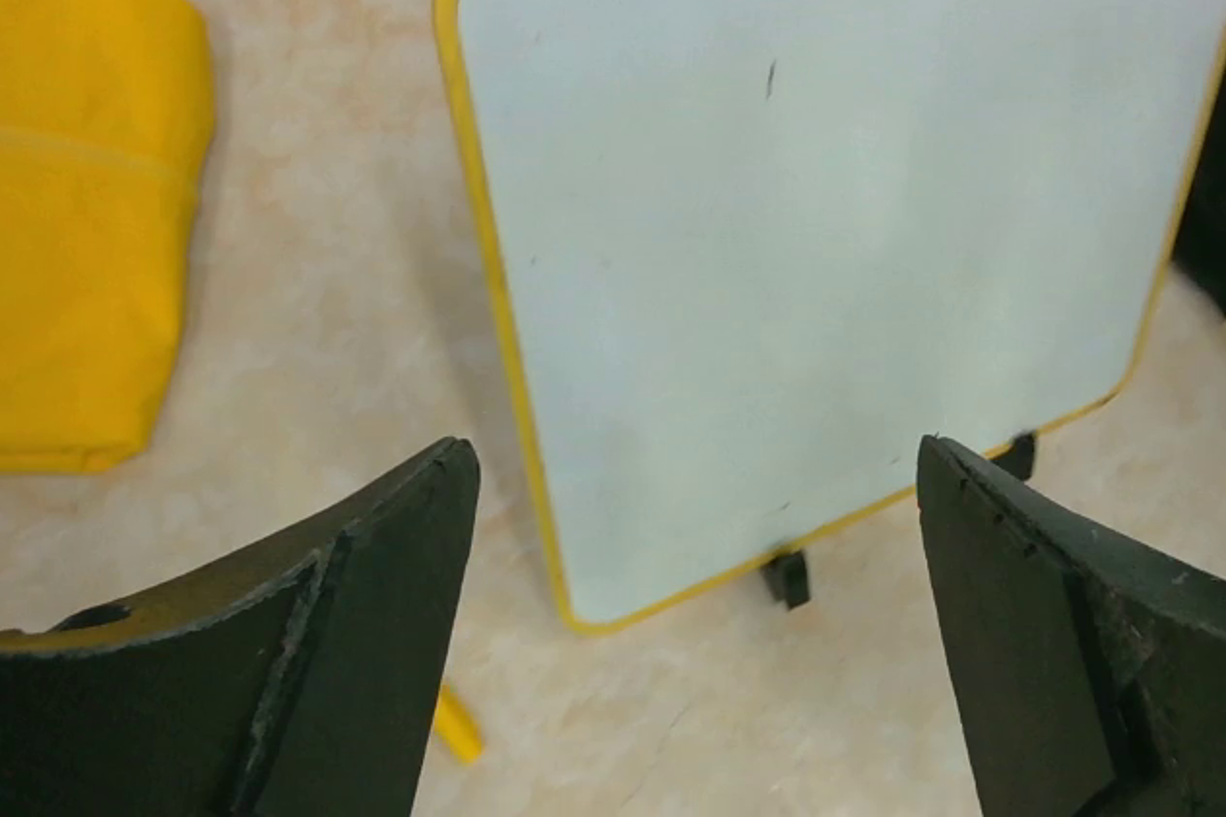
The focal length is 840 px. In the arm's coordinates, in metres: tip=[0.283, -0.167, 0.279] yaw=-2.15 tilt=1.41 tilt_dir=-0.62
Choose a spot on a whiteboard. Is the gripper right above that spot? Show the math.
Whiteboard: at (829, 113)
Where the gripper would land: (549, 689)
Offset right in the picture ≈ 0.061 m
Offset up in the picture ≈ 0.161 m
Picture right, in the arm's axes = (cos(yaw), sin(yaw)) = (cos(-2.15), sin(-2.15)) = (-0.547, -0.837)
Picture up, in the arm's axes = (-sin(yaw), cos(yaw)) = (0.837, -0.547)
Move = offset right · picture right + offset up · picture up = 0.061 · (-0.547, -0.837) + 0.161 · (0.837, -0.547) = (0.101, -0.139) m
Goal = tip + move = (0.283, -0.167) + (0.101, -0.139) = (0.384, -0.306) m
Distance to move = √(0.101² + (-0.139)²) = 0.172 m
Lined up (within 0.02 m)? 0.172 ≥ 0.02, so no
